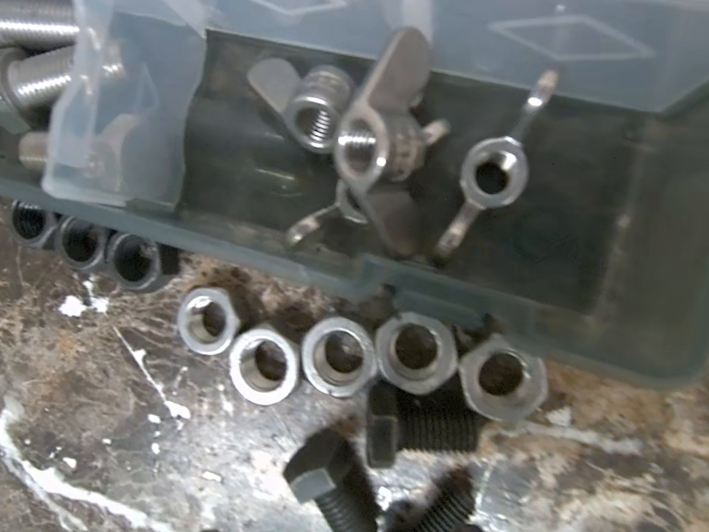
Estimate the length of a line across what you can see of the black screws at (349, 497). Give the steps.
Actual size ≈ 3.5 cm
Opposite edges: (301, 446), (378, 528)
Apparent size = √((378 − 301)² + (528 − 446)²) = 112 px
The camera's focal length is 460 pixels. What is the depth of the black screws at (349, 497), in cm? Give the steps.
Depth = focal length × actual size ÷ apparent size = 460 × 3.5 ÷ 112 = 14.4 cm
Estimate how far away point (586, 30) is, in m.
0.10
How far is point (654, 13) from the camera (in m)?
0.09
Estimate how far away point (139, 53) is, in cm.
12.6
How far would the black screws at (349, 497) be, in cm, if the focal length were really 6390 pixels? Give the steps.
Depth = focal length × actual size ÷ apparent size = 6390 × 3.5 ÷ 112 = 199.7 cm
